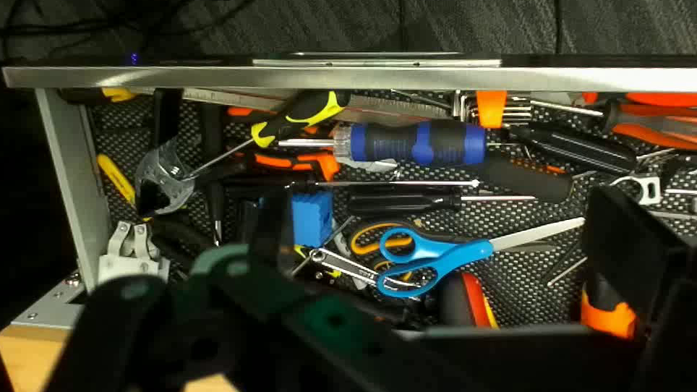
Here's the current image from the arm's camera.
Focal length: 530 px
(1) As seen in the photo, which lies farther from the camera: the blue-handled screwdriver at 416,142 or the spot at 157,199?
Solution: The farther one is the spot at 157,199.
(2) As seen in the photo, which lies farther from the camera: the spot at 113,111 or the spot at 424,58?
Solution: The farther one is the spot at 113,111.
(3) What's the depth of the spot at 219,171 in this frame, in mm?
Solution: Approximately 528 mm.
